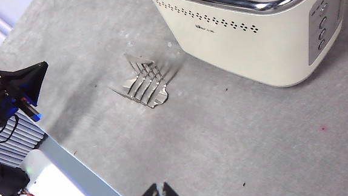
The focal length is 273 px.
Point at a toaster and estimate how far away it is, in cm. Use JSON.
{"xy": [258, 29], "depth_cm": 30.7}
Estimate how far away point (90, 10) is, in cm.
71.8
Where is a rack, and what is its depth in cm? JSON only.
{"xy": [146, 83], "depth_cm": 54.5}
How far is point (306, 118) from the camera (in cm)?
39.2
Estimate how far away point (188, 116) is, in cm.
47.9
